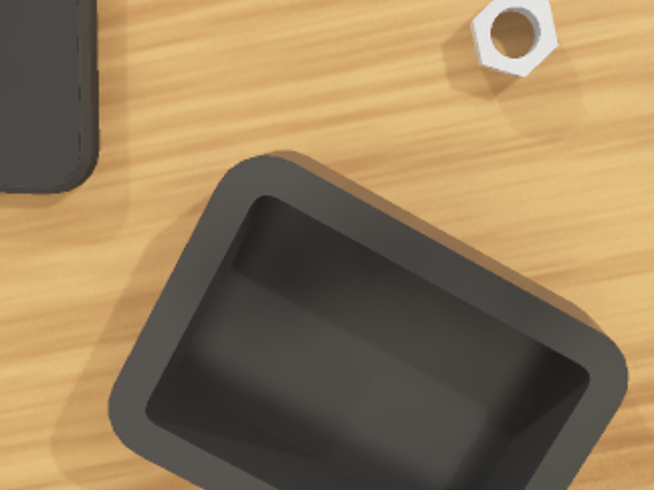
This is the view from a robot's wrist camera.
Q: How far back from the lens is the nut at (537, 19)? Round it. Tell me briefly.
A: Around 18cm.
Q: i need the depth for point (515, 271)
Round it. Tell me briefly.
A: The depth is 20cm.
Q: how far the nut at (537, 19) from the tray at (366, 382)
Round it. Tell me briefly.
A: Roughly 9cm in a straight line.
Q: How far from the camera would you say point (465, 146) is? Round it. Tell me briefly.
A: Roughly 20cm.
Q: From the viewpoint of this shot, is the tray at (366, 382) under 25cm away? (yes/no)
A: Yes
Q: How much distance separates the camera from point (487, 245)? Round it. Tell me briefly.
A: Looks like 20cm.
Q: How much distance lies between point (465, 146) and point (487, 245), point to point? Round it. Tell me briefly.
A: Around 2cm.
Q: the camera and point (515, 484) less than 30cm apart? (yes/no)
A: Yes
